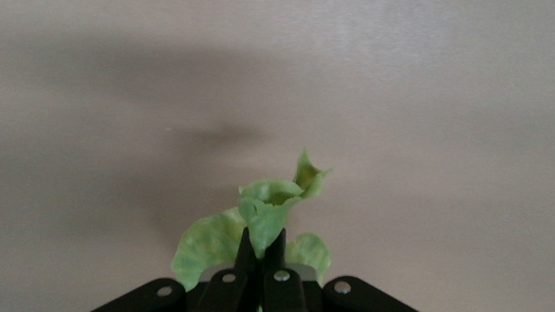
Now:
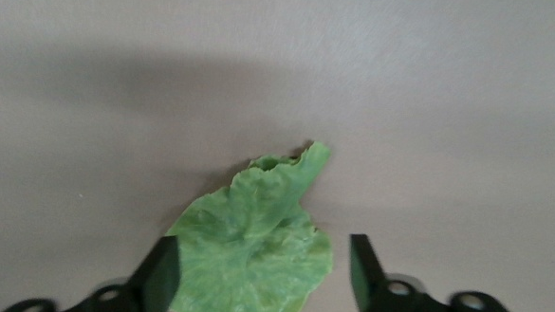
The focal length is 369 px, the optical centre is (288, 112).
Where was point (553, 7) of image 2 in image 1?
out of view
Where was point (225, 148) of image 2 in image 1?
[312, 89]
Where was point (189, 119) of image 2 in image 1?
[279, 58]
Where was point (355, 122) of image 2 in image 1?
[438, 67]
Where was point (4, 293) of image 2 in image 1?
[97, 224]
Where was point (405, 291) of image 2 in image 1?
on the gripper
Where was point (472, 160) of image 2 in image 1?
[548, 108]
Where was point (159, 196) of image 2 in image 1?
[246, 135]
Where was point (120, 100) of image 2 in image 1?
[214, 39]
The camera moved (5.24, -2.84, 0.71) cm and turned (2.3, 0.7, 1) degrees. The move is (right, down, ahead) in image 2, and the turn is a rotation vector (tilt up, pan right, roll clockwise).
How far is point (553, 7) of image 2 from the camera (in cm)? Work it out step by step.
Match in image 1: out of view, so can't triangulate
Depth by eye ~ 23.6 cm
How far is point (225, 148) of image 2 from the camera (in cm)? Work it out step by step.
Match in image 1: (312, 89)
Lens distortion: small
With the camera's turn undone = (312, 89) rotated by (-2.3, -0.7, -1) degrees = (307, 103)
Shift in x = 307 - 225 = 82 px
Pixels from centre = 307 - 288 = 19 px
Depth = (focal length * move right - pixels from centre * move ahead) / shift = (369 * 5.24 - 19 * 0.71) / 82 = (1933.56 - 13.49) / 82 = 1920.07 / 82 = 23.4 cm
